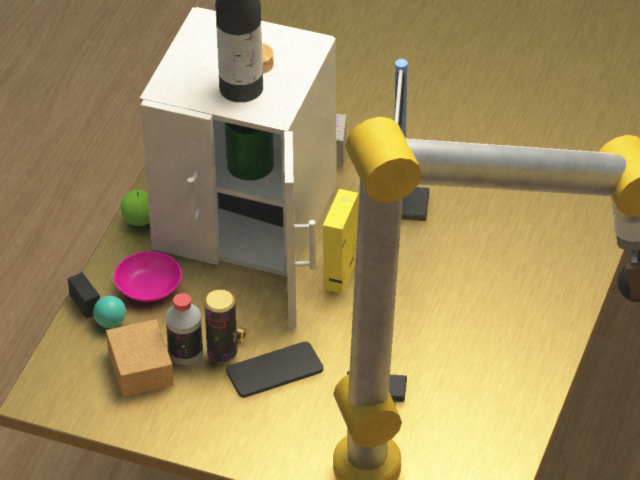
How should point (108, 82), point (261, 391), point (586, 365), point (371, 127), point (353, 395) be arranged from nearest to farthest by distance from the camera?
1. point (371, 127)
2. point (353, 395)
3. point (261, 391)
4. point (586, 365)
5. point (108, 82)

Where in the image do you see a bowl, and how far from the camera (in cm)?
(147, 275), 453.0 cm

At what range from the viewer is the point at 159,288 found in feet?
14.785

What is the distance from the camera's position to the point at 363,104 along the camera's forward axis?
4.854 meters

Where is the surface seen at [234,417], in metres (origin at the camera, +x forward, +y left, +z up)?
(4.295, 0.145, -0.300)

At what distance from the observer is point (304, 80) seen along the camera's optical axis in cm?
437.1

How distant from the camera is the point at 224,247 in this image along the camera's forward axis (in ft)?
14.984

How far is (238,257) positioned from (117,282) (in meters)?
0.224

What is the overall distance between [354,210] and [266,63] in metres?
0.305

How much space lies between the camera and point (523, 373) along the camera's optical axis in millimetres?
4360

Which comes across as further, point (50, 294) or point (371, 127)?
point (50, 294)

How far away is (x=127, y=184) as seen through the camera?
19.705 ft

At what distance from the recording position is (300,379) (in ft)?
14.277

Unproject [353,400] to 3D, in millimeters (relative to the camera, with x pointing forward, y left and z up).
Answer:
(4060, -54, -257)

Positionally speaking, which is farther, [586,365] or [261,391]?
[586,365]

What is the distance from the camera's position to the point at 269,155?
442.6 centimetres

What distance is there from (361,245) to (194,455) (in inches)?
23.93

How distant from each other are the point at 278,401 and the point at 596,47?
110.3 centimetres
